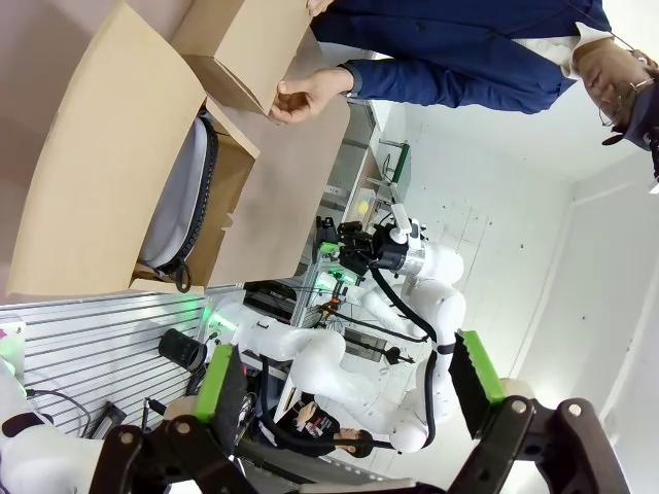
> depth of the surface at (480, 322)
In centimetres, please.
352.7
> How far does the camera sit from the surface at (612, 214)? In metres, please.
2.521
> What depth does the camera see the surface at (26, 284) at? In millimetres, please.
216
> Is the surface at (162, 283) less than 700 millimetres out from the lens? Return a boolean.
true
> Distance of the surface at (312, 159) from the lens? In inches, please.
40.6
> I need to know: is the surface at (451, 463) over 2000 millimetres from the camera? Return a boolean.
true
